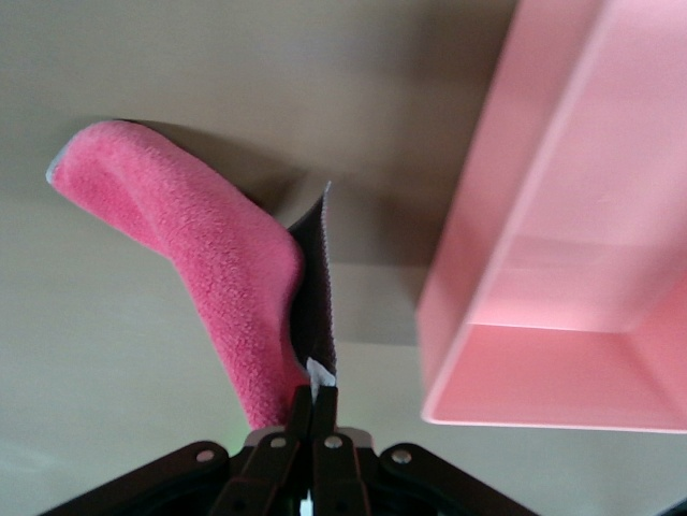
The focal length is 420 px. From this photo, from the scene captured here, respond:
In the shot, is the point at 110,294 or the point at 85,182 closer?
the point at 85,182

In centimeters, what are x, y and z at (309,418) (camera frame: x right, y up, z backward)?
(-1.2, -5.1, -13.4)

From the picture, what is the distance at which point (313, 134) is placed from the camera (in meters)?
0.274

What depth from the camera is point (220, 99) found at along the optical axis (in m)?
0.257

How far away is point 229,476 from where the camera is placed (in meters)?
0.110

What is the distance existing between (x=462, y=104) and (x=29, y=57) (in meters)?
0.259

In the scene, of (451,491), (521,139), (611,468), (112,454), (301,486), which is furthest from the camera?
(611,468)

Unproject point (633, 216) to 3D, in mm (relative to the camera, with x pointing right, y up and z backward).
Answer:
(224, 34, -321)

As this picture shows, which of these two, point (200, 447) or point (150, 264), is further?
point (150, 264)

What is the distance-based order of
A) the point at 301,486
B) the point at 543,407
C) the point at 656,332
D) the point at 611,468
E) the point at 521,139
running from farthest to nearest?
the point at 611,468, the point at 656,332, the point at 543,407, the point at 521,139, the point at 301,486

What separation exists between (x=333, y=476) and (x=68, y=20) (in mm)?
270

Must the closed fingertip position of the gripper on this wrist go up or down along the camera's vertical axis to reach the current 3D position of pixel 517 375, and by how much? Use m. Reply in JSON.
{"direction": "down", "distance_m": 0.041}

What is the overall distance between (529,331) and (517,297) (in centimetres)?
4.8

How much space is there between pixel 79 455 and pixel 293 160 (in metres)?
0.519

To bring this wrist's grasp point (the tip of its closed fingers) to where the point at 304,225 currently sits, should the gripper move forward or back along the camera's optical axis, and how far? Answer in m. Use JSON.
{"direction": "forward", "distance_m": 0.072}

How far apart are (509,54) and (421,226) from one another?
132 millimetres

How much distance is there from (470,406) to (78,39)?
0.363 meters

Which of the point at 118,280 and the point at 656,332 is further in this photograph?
the point at 656,332

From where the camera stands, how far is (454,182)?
11.79 inches

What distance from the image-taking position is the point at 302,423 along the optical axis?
0.429 feet

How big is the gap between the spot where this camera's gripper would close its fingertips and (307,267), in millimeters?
73

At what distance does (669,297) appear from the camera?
370 millimetres

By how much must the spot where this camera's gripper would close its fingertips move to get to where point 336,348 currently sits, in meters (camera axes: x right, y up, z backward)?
(0.001, -0.029, -0.253)

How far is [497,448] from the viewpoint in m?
0.566

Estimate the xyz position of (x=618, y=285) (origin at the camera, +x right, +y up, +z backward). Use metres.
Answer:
(0.243, -0.023, -0.368)

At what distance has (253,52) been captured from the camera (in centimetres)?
24.1

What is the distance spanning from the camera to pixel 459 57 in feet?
0.807
